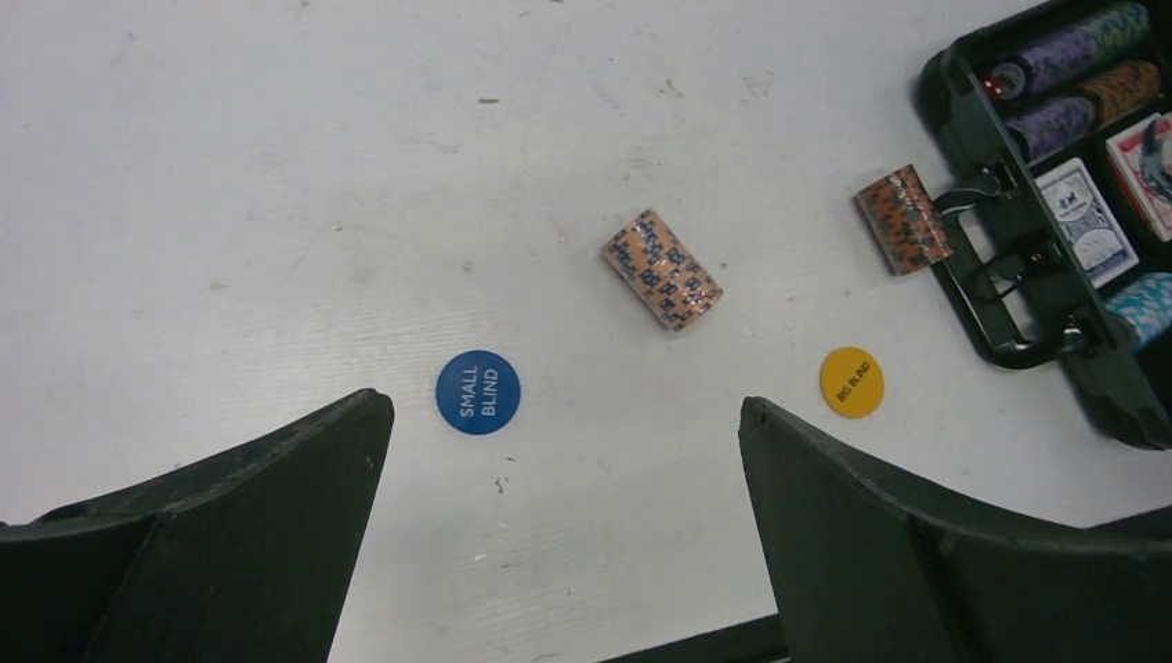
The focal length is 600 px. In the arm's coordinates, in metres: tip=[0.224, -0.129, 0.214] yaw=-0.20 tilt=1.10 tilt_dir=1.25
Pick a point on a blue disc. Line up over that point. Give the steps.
Blue disc: pixel (477, 386)
Where the gripper would land: (491, 436)
Gap right in the image ~ -0.009 m
Gap up in the image ~ 0.029 m
Image right, in the arm's axes = (cos(yaw), sin(yaw)) = (cos(-0.20), sin(-0.20)) = (0.980, -0.199)
Image up, in the arm's axes = (-sin(yaw), cos(yaw)) = (0.199, 0.980)
Move = gap right * image right + gap up * image up = -0.009 * (0.980, -0.199) + 0.029 * (0.199, 0.980) = (-0.003, 0.030) m
New position = tip + move = (0.224, -0.129) + (-0.003, 0.030) = (0.221, -0.099) m
Distance to move = sqrt((-0.003)**2 + 0.030**2) = 0.030 m
Lined up to begin with (within 0.02 m)? 0.030 >= 0.02, so no
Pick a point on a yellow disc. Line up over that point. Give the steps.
Yellow disc: pixel (852, 373)
Where the gripper would land: (491, 436)
Gap right in the image ~ 0.241 m
Gap up in the image ~ 0.046 m
Image right, in the arm's axes = (cos(yaw), sin(yaw)) = (cos(-0.20), sin(-0.20)) = (0.980, -0.199)
Image up, in the arm's axes = (-sin(yaw), cos(yaw)) = (0.199, 0.980)
Move = gap right * image right + gap up * image up = 0.241 * (0.980, -0.199) + 0.046 * (0.199, 0.980) = (0.245, -0.003) m
New position = tip + move = (0.224, -0.129) + (0.245, -0.003) = (0.469, -0.132) m
Distance to move = sqrt(0.245**2 + (-0.003)**2) = 0.245 m
Lined up to begin with (within 0.02 m)? 0.245 >= 0.02, so no
